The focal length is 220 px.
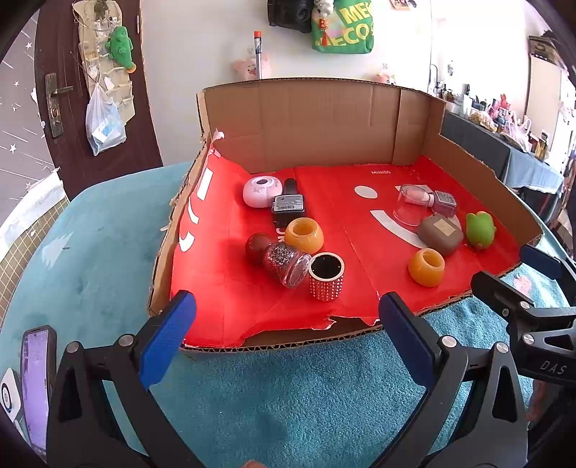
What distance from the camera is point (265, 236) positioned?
0.18m

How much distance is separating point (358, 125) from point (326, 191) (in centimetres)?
12.3

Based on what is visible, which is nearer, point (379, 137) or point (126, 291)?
point (126, 291)

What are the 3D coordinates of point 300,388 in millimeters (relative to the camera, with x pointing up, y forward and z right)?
(-102, 116, 9)

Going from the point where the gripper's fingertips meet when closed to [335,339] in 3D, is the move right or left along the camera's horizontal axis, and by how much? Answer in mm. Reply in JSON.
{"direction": "right", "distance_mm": 26}

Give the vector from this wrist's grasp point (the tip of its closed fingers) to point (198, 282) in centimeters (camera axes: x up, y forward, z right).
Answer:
(-0.3, 1.9, -6.3)

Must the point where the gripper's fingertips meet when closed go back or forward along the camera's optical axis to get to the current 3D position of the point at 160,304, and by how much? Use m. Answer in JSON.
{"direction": "back", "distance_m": 0.032}

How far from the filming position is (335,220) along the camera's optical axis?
0.759ft

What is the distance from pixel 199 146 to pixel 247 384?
1.41 m

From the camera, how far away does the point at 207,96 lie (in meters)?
0.24

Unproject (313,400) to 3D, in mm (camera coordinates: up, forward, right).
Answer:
(-108, 110, 17)

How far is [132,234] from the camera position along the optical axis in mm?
231

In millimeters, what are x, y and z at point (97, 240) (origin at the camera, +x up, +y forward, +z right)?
(-14, 223, -258)

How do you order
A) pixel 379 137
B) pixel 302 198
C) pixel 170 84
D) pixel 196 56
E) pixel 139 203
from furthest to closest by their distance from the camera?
pixel 170 84
pixel 196 56
pixel 379 137
pixel 139 203
pixel 302 198

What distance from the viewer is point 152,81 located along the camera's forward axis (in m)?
0.93

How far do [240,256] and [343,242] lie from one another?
9.7 centimetres

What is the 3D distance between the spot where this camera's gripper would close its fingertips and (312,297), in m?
0.04

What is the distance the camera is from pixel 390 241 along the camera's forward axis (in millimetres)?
208

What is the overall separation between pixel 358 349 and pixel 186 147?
145.0cm

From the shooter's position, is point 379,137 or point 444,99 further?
point 444,99

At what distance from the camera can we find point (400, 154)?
0.33 meters

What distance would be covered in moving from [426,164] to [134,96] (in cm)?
135.3

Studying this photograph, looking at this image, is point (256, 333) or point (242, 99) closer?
point (256, 333)

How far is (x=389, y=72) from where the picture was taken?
0.96 metres

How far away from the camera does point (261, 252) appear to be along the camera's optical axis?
0.574 feet

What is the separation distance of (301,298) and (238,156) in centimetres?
22.3

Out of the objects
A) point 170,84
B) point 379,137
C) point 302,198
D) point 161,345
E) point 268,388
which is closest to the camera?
point 161,345
